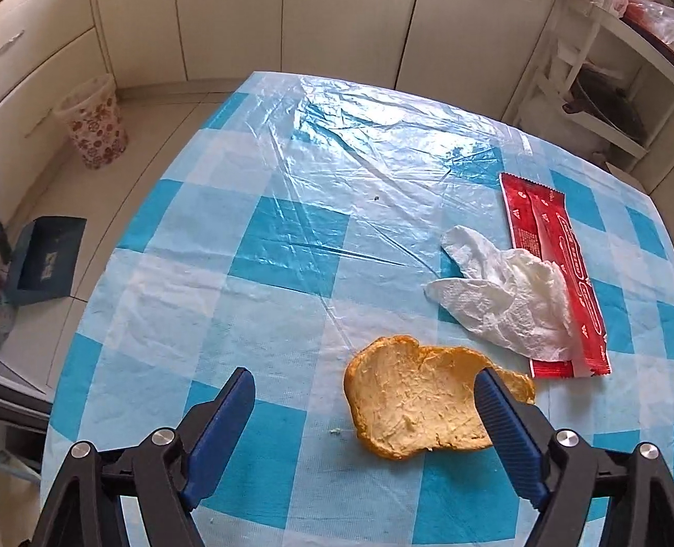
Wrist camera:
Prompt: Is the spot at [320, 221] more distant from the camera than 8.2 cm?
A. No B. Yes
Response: B.

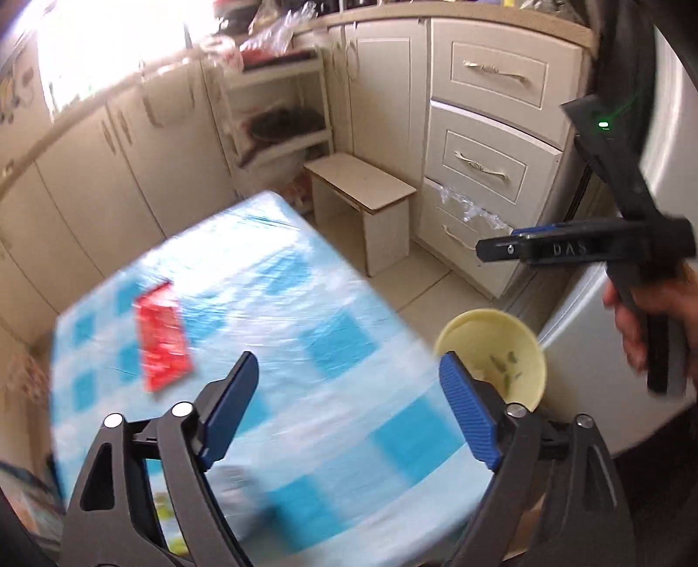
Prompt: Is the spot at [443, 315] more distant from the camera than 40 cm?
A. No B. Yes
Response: B.

